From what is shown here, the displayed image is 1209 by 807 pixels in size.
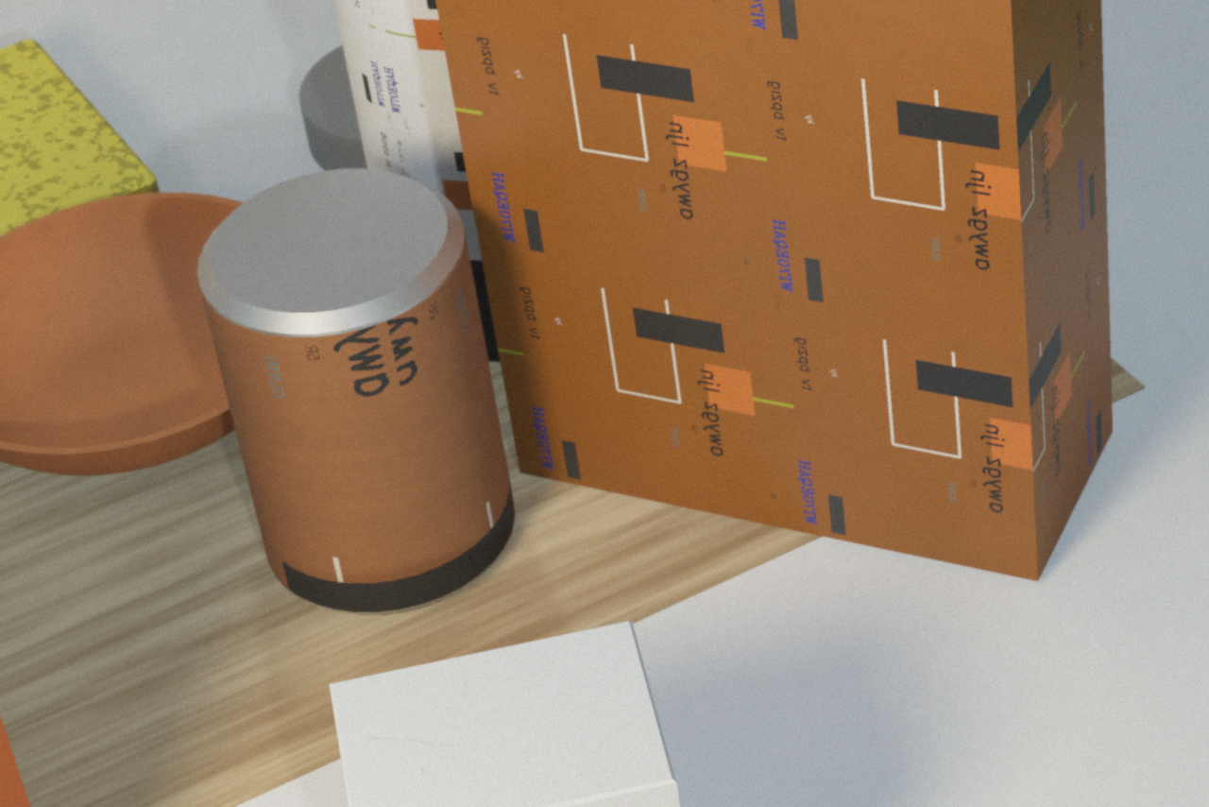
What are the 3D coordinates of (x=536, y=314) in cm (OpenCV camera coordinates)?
(-2.0, -2.5, 92.1)

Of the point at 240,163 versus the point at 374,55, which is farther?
the point at 240,163

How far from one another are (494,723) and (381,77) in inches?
10.43

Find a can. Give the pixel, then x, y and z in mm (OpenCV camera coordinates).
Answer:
[360,389], at (-66, -4, 869)

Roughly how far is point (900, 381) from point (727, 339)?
5.1cm

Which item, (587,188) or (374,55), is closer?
(587,188)

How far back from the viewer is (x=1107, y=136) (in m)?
1.066

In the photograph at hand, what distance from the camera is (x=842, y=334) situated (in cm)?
87.5

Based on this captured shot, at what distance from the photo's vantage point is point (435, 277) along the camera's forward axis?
0.867 metres

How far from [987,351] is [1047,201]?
44mm

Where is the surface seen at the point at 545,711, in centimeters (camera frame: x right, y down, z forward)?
(-1.4, 7.2, 75.9)

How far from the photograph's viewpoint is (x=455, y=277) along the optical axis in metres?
0.874

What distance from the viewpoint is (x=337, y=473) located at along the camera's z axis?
88.7 cm

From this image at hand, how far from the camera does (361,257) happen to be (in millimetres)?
874

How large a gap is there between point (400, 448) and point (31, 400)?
0.599 ft

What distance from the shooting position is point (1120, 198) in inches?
40.90

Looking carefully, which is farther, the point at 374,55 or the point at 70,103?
the point at 70,103

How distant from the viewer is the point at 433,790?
74.4 cm
